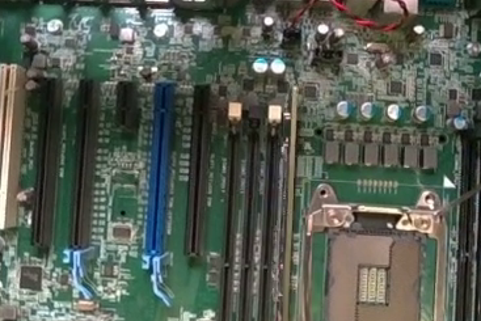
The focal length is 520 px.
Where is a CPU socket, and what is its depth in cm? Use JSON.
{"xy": [372, 284], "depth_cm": 27.4}
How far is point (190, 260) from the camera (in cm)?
27.7
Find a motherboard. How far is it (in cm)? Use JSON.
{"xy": [151, 266], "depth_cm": 26.3}
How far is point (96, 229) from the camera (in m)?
0.278
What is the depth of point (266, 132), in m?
0.278
